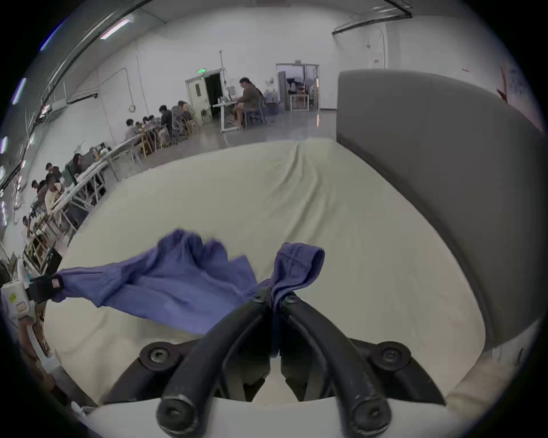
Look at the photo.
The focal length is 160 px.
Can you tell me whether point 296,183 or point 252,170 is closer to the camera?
point 296,183
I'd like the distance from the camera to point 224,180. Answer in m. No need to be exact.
0.69
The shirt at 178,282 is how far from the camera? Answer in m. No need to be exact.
0.29
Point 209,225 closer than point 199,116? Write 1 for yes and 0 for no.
1
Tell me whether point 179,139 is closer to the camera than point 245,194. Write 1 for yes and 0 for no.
0
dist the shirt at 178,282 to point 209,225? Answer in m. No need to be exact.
0.22
